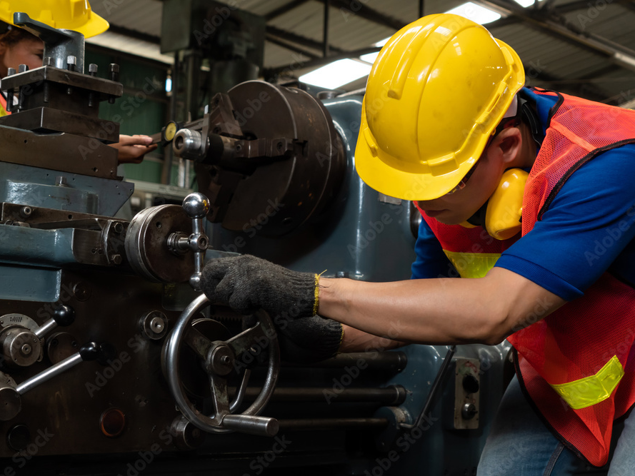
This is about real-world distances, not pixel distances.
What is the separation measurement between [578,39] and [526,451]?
5138 mm

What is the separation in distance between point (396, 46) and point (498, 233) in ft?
1.12

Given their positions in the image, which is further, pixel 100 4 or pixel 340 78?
pixel 340 78

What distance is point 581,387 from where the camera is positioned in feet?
3.56

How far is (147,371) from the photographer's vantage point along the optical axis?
1.19 meters

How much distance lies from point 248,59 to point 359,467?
414cm

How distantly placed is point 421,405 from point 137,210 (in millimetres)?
2777

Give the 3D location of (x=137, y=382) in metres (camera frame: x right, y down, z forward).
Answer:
(-0.30, 0.24, 1.17)

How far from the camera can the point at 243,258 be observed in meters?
1.05

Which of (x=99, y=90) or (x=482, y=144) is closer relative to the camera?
(x=482, y=144)

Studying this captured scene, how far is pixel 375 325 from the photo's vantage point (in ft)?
3.26

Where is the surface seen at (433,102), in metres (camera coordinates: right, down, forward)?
(0.18, -0.21, 1.07)

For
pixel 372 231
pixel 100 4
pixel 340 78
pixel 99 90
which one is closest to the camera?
pixel 99 90

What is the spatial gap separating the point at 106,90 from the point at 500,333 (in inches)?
36.0

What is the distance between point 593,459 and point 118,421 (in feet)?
2.54

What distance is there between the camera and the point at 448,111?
107 centimetres

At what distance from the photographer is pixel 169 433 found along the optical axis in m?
1.20

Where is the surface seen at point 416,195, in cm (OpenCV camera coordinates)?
(16, -7, 110)

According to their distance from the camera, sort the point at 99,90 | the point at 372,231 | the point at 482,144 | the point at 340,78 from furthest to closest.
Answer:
1. the point at 340,78
2. the point at 372,231
3. the point at 99,90
4. the point at 482,144

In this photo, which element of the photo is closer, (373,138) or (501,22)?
(373,138)

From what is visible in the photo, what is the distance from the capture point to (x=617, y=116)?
105 centimetres

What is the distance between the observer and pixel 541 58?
6722 millimetres

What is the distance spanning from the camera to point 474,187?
109 centimetres
